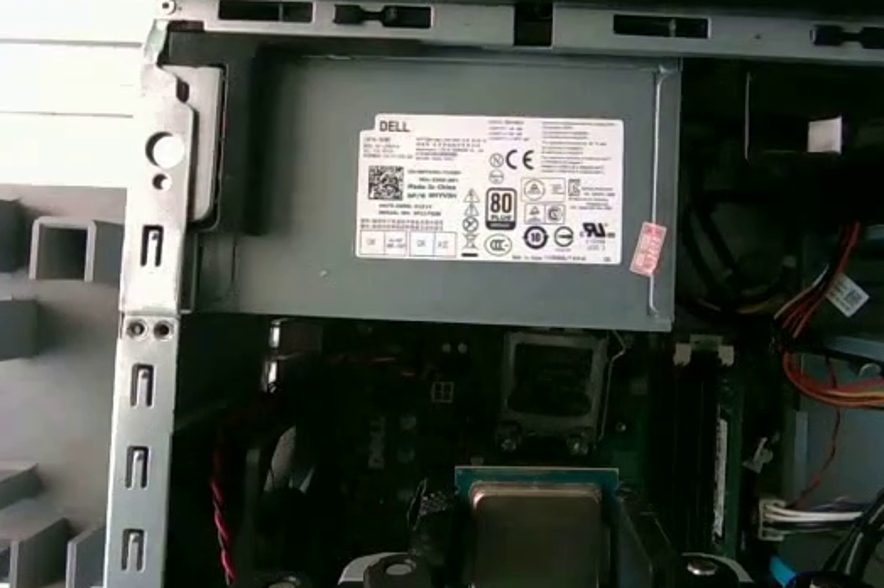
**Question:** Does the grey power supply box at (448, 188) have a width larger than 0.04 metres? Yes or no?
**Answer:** yes

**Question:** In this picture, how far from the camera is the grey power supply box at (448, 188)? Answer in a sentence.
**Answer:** The grey power supply box at (448, 188) has a depth from the camera of 0.196 metres.

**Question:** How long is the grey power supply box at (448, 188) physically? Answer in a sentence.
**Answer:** A ruler laid along the grey power supply box at (448, 188) would read about 0.121 metres.

